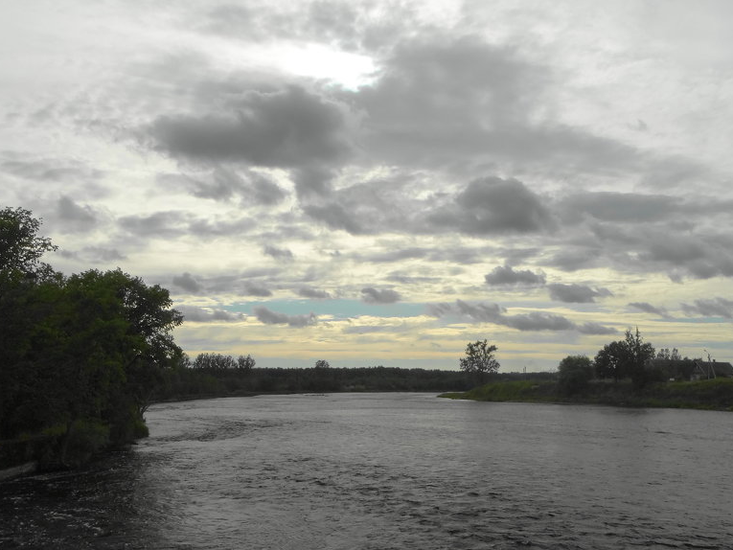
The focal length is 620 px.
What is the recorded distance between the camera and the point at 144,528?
21.2 metres

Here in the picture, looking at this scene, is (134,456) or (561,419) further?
(561,419)

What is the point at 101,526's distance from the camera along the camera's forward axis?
70.5ft

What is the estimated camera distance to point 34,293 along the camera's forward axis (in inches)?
1354

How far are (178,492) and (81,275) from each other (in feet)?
103

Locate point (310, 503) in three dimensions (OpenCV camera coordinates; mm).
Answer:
(-2333, 9596, 25563)

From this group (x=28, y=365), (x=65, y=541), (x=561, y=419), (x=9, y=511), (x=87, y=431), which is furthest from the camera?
(x=561, y=419)

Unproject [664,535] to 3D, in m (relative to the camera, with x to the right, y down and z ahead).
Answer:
(9.93, 8.69, 20.40)

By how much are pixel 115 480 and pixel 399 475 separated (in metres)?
15.1

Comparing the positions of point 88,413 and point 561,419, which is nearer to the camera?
point 88,413

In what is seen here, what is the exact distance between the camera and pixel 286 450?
45.8m

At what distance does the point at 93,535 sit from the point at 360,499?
35.4 feet

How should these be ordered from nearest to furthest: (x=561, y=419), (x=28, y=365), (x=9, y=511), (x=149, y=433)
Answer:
(x=9, y=511), (x=28, y=365), (x=149, y=433), (x=561, y=419)

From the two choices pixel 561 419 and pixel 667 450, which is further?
pixel 561 419

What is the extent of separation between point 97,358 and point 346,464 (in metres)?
17.0

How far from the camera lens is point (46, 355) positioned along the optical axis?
34.7 m

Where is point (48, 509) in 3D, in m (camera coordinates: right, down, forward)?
(-12.74, 9.40, 24.34)

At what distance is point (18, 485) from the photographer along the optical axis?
99.1 ft

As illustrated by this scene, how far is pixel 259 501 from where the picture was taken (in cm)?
2612

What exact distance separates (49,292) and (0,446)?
35.1 ft

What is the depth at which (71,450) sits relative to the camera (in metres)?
37.7

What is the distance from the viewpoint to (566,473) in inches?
1328

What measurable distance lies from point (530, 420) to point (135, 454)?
51.0m
